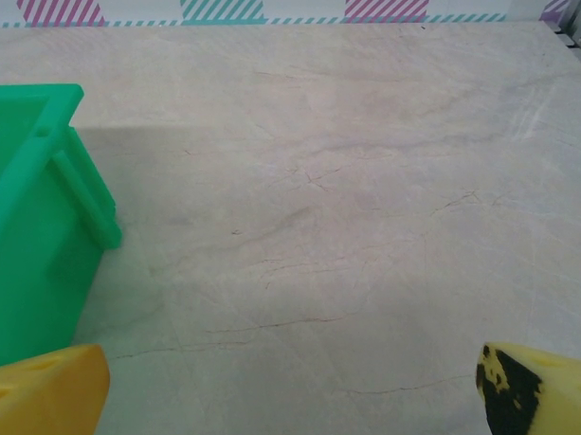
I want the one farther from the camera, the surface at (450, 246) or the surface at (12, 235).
surface at (450, 246)
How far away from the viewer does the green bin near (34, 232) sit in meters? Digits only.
0.137
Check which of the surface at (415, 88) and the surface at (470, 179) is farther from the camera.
surface at (415, 88)
